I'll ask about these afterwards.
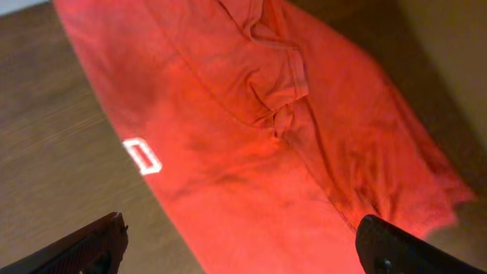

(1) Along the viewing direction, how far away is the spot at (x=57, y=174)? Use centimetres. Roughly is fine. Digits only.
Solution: 24
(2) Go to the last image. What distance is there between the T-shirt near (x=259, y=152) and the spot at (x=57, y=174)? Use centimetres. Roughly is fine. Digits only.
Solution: 20
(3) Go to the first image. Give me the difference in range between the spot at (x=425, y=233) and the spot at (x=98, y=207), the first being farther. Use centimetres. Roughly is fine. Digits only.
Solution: 4
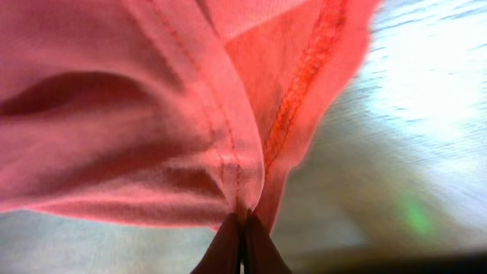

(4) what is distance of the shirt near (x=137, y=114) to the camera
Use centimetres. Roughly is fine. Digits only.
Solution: 9
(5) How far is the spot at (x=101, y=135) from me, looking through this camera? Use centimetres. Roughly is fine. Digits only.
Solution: 9
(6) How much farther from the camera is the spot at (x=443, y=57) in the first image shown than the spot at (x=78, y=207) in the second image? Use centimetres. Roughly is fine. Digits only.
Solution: 20
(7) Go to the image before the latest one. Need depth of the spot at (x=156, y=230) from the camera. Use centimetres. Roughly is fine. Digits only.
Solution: 24
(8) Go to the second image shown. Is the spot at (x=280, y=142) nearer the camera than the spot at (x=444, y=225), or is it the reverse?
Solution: spot at (x=280, y=142)
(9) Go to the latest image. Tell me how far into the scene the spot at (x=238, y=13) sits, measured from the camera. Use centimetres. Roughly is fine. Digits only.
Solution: 7
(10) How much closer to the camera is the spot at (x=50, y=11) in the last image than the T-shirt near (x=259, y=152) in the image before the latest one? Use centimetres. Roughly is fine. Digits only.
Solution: 20
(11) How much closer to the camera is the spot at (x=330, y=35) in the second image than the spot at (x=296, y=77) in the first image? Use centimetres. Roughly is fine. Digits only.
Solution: 22
